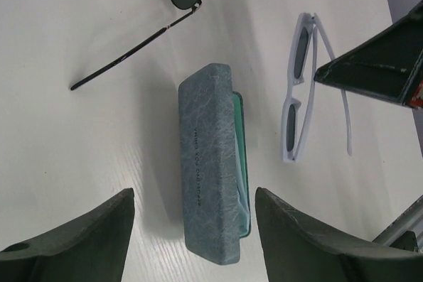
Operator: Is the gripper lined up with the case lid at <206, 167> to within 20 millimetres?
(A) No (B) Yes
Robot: A
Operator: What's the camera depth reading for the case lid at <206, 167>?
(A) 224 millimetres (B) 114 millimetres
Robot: A
